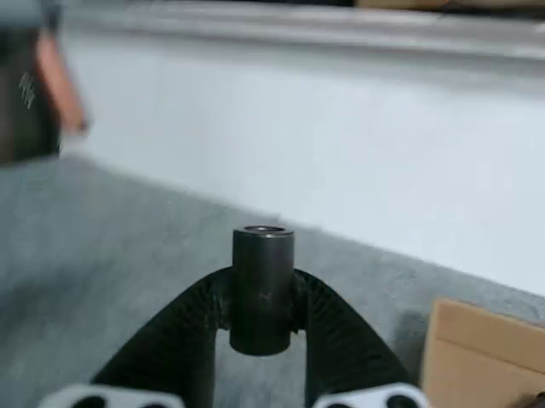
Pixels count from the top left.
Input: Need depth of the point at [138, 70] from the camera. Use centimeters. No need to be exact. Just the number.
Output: 59
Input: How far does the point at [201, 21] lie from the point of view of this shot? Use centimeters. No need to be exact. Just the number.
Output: 49
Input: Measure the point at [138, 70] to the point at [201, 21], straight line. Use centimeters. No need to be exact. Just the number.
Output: 15
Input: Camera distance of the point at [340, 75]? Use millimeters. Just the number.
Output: 448
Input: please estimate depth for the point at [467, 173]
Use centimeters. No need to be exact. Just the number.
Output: 42
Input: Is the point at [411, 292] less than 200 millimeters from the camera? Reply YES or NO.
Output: NO
